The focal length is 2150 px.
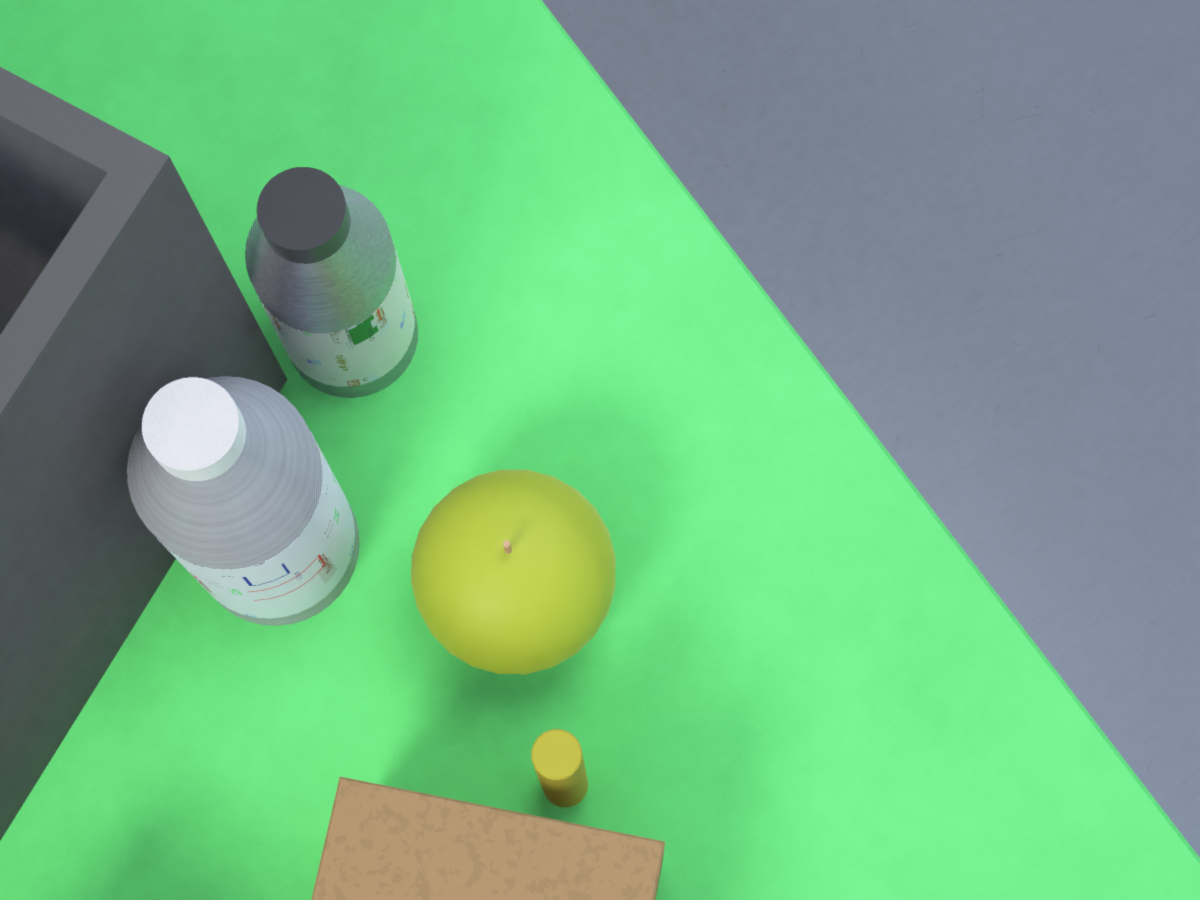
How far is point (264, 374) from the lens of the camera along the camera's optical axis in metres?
0.814

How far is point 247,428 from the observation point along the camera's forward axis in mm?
685

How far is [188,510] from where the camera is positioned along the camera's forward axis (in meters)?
0.690

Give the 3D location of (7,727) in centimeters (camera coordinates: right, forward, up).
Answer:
(-20.5, 74.5, -9.6)

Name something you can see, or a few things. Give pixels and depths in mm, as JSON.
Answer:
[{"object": "bottle", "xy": [243, 498], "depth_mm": 690}]

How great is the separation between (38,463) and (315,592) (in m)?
0.159

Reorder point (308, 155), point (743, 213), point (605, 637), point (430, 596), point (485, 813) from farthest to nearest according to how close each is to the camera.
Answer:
point (743, 213) → point (308, 155) → point (605, 637) → point (430, 596) → point (485, 813)

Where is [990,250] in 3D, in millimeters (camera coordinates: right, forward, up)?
(310, 1705, 158)

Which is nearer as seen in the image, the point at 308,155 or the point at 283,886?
the point at 283,886

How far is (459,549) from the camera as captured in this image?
2.482ft

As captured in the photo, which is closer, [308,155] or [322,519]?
[322,519]

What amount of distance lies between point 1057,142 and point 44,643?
1.180m

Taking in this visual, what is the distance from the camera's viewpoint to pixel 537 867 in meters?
0.713

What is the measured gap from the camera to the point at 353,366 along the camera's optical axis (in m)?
0.805

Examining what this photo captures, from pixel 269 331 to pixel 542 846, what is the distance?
0.250 metres

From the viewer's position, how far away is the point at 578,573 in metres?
0.758

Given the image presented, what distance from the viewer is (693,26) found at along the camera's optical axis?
1762 mm

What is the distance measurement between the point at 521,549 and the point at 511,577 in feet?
0.034
